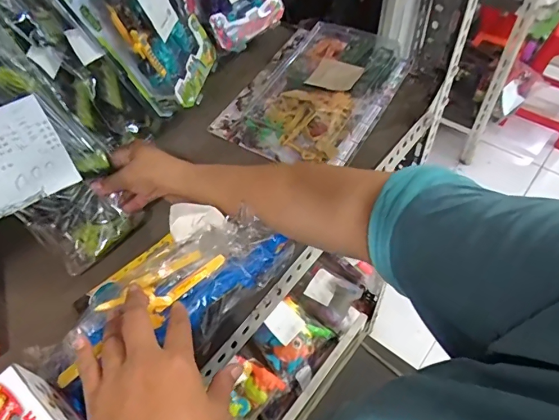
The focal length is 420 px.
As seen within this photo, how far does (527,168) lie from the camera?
1844 mm

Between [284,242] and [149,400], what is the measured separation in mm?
210

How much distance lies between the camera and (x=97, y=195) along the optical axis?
0.493 metres

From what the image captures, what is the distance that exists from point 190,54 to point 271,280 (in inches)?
14.66

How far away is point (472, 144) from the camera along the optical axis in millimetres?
1773

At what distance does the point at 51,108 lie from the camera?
1.429 ft

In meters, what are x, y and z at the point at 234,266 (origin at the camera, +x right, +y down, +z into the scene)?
(-0.045, 0.056, 0.421)

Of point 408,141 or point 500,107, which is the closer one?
point 408,141

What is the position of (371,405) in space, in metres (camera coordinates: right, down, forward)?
(0.059, 0.125, 0.269)

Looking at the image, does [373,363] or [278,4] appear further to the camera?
[373,363]

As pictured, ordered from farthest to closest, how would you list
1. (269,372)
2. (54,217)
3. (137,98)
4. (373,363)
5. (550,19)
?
(550,19), (373,363), (269,372), (137,98), (54,217)

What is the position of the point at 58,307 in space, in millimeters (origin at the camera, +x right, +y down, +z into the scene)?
(-250, 111, 476)

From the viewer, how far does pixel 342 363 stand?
42.11 inches

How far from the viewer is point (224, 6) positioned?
0.663m

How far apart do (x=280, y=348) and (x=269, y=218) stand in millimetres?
483

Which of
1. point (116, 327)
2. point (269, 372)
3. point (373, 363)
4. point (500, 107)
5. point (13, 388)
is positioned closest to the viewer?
point (13, 388)

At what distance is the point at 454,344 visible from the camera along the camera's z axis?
0.996 ft

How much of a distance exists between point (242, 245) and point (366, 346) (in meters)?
0.789

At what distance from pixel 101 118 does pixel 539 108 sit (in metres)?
2.177

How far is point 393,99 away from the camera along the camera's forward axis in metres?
0.646

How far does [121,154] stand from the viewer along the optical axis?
0.484 metres

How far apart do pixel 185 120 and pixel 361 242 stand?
0.372 metres

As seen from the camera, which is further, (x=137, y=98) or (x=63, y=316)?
(x=137, y=98)
